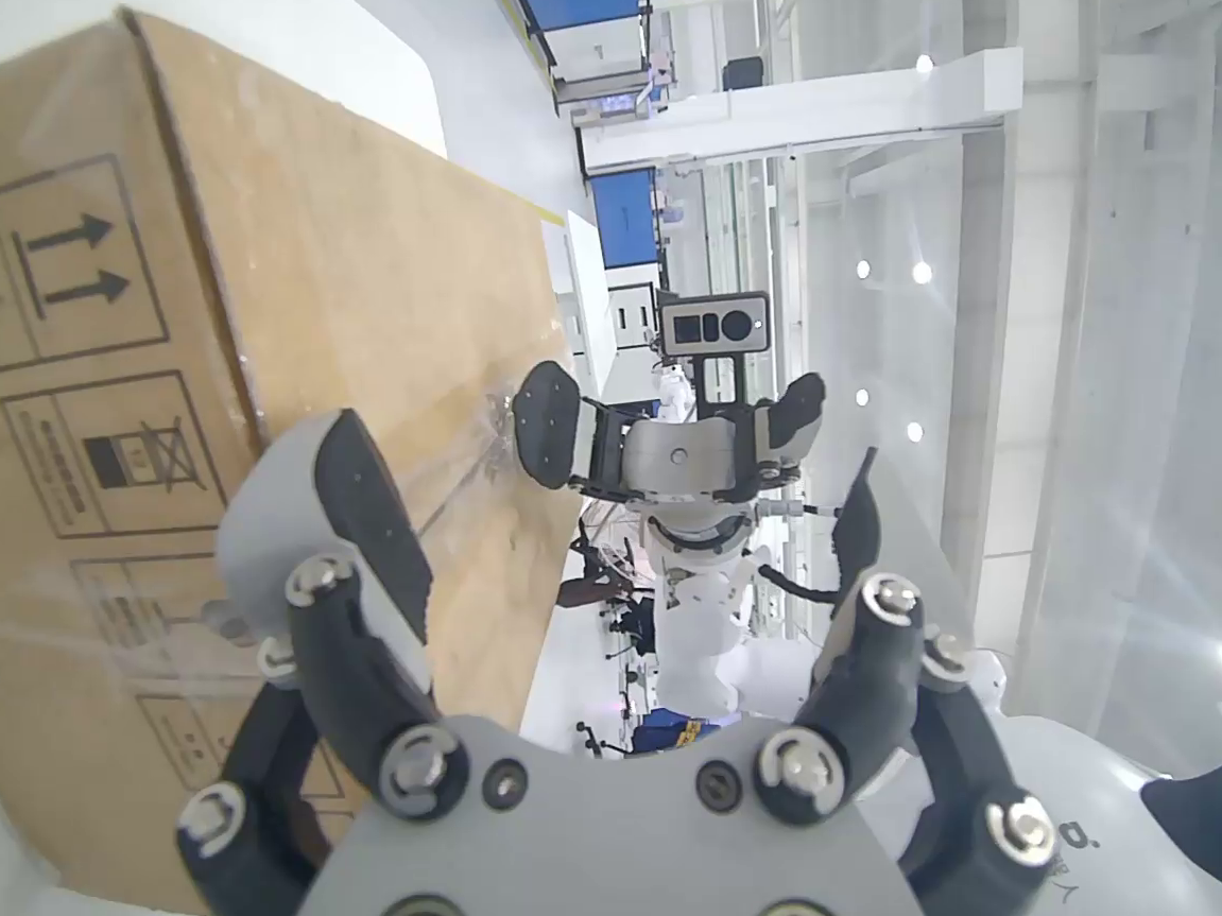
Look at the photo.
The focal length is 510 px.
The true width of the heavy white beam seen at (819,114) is 0.61 m.
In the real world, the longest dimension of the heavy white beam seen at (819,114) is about 3.81 m.
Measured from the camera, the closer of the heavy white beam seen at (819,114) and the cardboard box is the cardboard box.
